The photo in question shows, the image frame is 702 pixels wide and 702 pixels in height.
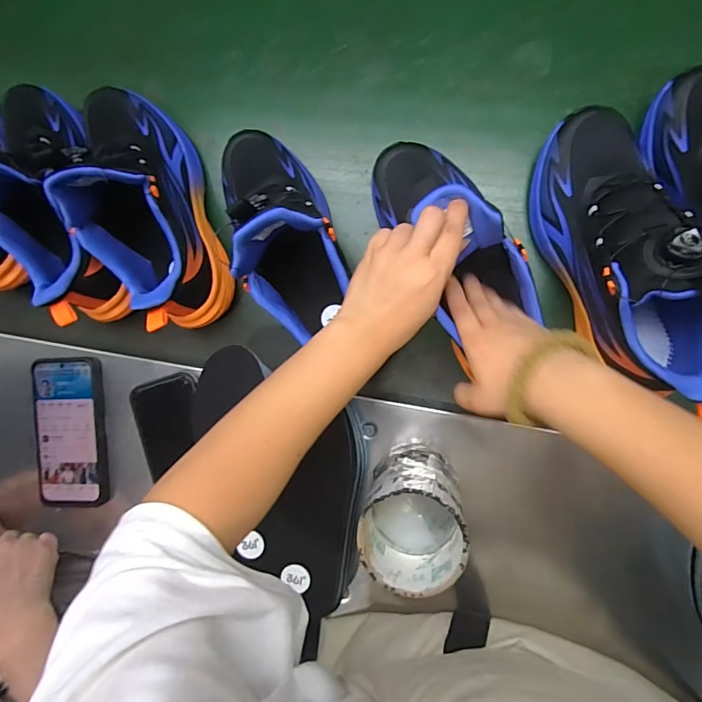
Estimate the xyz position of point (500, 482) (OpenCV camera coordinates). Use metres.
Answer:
(0.214, 0.187, 0.630)

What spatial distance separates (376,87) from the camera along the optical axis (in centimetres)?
45.8

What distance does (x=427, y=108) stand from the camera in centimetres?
44.7

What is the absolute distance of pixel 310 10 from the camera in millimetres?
465

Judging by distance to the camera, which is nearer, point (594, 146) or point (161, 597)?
point (161, 597)

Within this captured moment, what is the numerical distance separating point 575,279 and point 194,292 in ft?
1.155

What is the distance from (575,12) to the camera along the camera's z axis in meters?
0.431

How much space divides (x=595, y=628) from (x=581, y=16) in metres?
0.604

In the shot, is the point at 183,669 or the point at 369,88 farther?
the point at 369,88

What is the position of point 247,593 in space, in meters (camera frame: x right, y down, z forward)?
(-0.055, 0.130, 0.236)

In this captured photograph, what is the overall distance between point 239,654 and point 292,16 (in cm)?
56.6

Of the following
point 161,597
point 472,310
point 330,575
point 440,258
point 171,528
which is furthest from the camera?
point 330,575

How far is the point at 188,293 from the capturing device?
418 mm

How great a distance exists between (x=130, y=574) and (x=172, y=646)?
44 millimetres

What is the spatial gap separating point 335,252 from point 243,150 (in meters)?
0.166

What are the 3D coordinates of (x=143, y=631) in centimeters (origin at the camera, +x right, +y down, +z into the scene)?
(-9.5, 12.8, 20.2)

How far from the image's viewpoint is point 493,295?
38.1 cm

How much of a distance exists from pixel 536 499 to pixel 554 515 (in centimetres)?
3.0

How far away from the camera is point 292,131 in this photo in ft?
1.538

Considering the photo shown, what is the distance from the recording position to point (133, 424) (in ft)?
1.609

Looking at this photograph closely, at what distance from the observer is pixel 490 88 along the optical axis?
0.435m

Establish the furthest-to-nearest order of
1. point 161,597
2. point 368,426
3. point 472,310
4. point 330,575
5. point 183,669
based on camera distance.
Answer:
point 368,426, point 330,575, point 472,310, point 161,597, point 183,669
